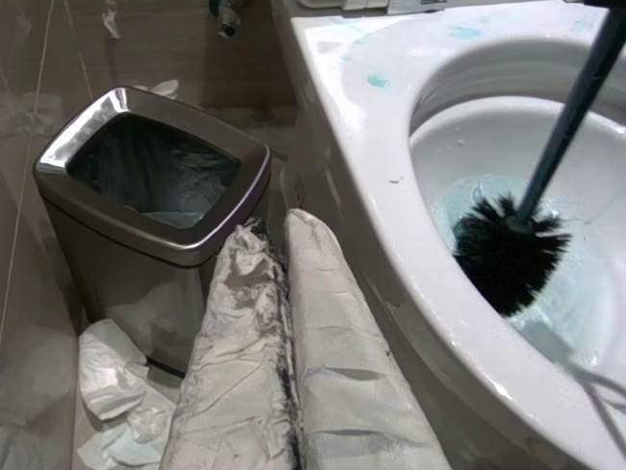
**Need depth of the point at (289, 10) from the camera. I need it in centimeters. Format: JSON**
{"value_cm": 60.9}

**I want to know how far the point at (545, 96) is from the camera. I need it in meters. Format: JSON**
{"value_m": 0.664}

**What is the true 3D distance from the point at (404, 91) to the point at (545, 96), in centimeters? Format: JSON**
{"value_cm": 18.0}

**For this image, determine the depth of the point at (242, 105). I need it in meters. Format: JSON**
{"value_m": 1.163}

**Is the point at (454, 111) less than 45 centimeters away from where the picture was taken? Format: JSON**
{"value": false}

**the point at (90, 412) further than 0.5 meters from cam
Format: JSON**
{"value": true}

